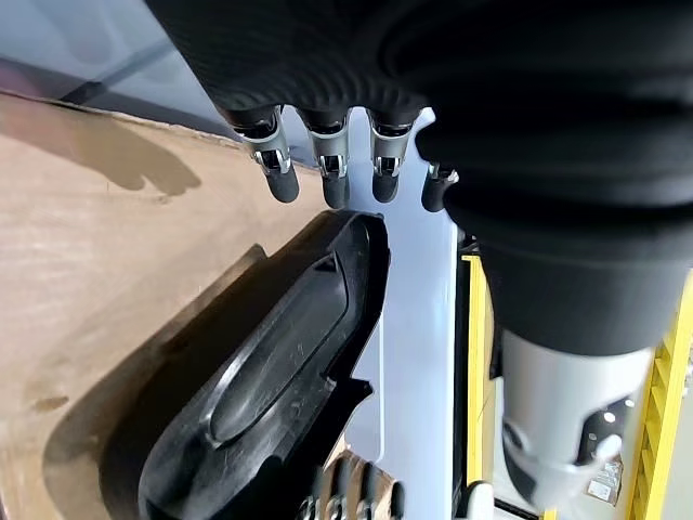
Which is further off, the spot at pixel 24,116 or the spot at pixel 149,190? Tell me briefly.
The spot at pixel 149,190.
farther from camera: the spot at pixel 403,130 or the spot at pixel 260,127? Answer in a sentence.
It's the spot at pixel 403,130.
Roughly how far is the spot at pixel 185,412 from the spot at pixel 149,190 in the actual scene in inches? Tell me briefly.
Just about 4.9 in.
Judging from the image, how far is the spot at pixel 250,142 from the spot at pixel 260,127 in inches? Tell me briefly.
Estimated: 0.5 in.
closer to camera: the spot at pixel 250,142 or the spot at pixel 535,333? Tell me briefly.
The spot at pixel 535,333, it seems.
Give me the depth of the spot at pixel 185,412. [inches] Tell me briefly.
Somewhere near 7.0 in.
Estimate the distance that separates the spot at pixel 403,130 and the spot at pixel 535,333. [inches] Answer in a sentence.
I'd say 4.2 in.
